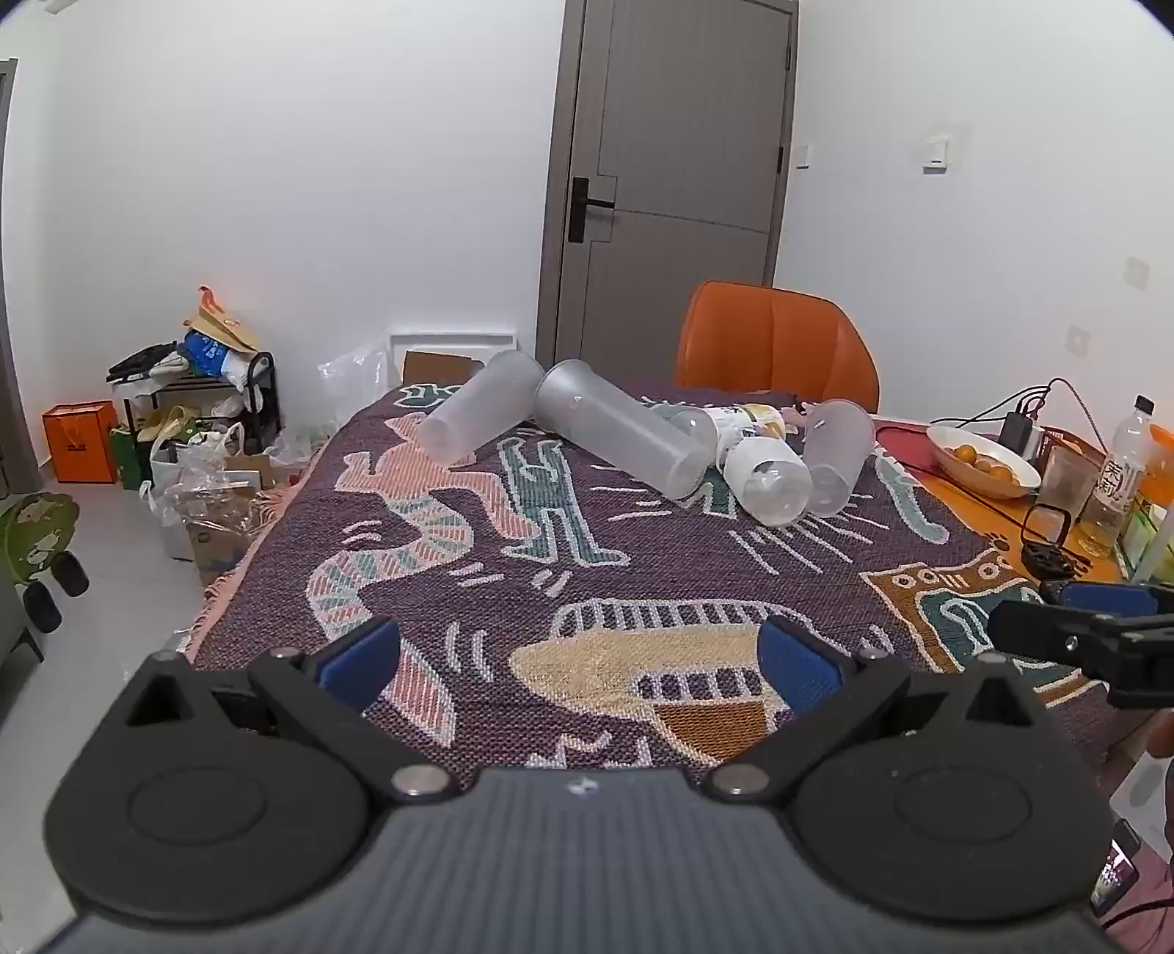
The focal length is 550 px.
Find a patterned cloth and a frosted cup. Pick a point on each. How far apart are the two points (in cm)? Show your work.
Patterned cloth: pixel (580, 617), depth ≈ 33.9 cm
Frosted cup: pixel (495, 402), depth ≈ 54.2 cm
Offset across the image ≈ 18.9 cm
Depth offset = 54.2 − 33.9 = 20.3 cm
Total distance = √(offset across the image² + depth offset²) = √(18.9² + 20.3²) = 27.7 cm
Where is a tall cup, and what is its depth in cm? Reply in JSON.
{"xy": [841, 435], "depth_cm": 51.1}
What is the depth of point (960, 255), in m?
0.942
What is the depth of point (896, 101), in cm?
101.5
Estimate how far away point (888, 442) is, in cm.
71.5
